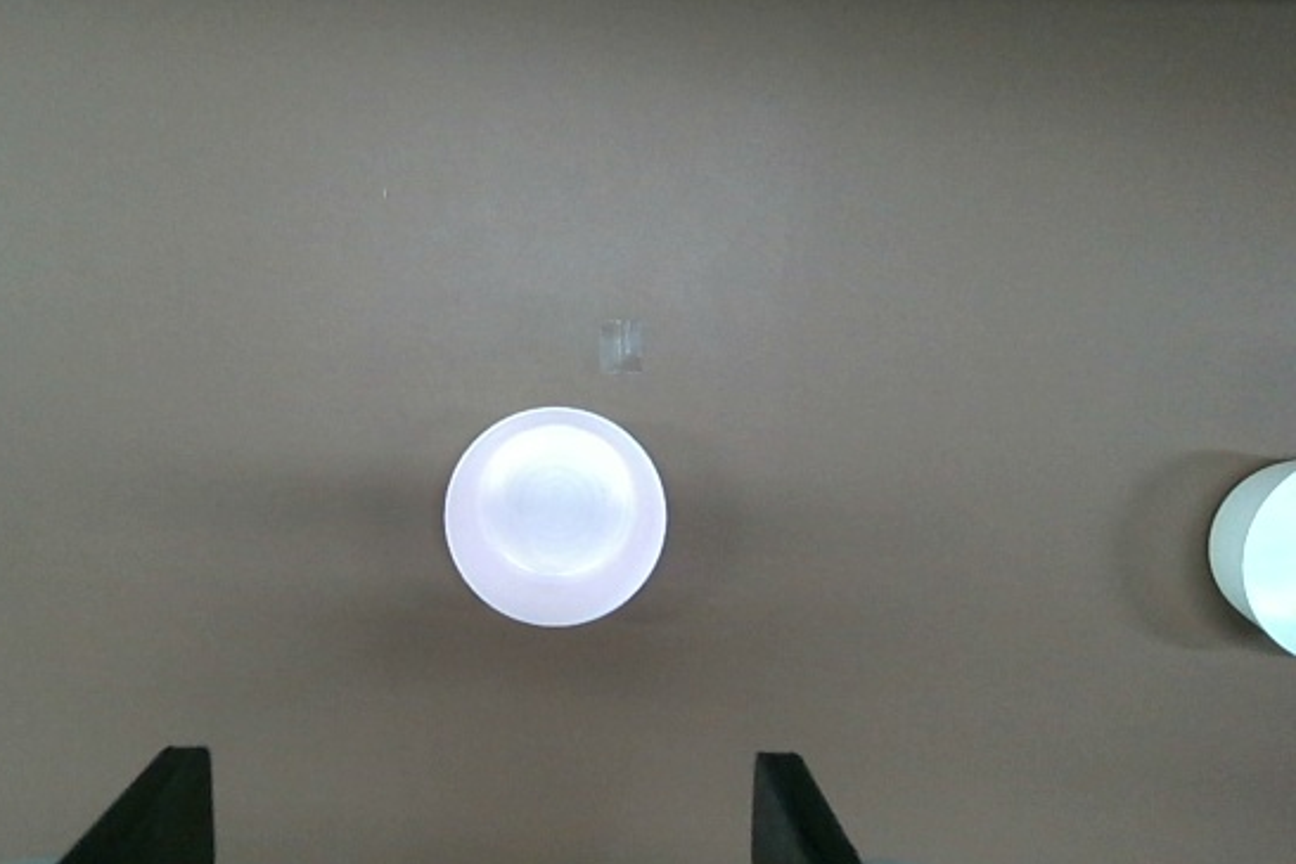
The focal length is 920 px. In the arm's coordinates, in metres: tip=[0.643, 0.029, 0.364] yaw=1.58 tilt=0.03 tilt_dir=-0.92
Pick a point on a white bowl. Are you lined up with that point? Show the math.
White bowl: at (555, 493)
Going straight down, the gripper lands at: (541, 462)
Offset right in the picture ≈ 0.008 m
Offset up in the picture ≈ -0.018 m
Picture right, in the arm's axes = (cos(yaw), sin(yaw)) = (cos(1.58), sin(1.58)) = (-0.009, 1.000)
Picture up, in the arm's axes = (-sin(yaw), cos(yaw)) = (-1.000, -0.009)
Move = offset right * picture right + offset up * picture up = 0.008 * (-0.009, 1.000) + (-0.018) * (-1.000, -0.009) = (0.018, 0.008) m
Target = tip + move = (0.643, 0.029) + (0.018, 0.008) = (0.661, 0.037) m
Length of the move = sqrt(0.018^2 + 0.008^2) = 0.01970 m
Lined up (within 0.02 m)? 0.01970 < 0.02, so yes
